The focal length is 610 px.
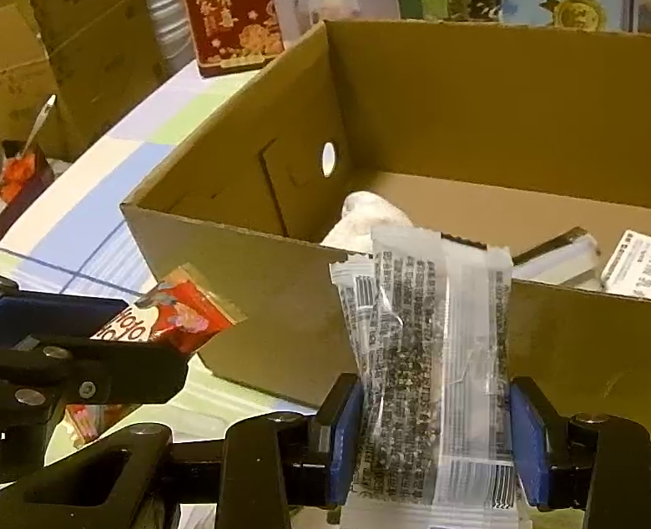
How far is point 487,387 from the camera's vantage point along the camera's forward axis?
0.130 meters

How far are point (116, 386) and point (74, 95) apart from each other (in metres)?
1.197

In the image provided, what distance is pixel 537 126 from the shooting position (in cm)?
38.6

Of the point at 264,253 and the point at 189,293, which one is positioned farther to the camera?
the point at 264,253

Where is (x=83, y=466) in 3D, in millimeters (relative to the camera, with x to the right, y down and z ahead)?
(-35, 28, 81)

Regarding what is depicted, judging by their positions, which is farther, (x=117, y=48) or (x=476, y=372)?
(x=117, y=48)

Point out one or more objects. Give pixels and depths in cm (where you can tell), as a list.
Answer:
- clear sachet [433,373]
- cardboard box [604,340]: 19.7 cm

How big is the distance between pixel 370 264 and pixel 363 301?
0.035ft

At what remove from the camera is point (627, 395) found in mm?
213

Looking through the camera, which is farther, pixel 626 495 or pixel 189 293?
pixel 189 293

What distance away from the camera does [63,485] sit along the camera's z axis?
0.077 meters

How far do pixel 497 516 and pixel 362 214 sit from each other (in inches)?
10.35

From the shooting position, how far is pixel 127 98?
4.477 ft

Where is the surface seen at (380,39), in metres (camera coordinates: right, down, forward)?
(0.033, -0.149, 0.396)

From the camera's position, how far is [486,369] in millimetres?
133

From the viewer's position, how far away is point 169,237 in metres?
0.282

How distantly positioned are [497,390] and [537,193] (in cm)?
32.2

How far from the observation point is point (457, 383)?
131 mm
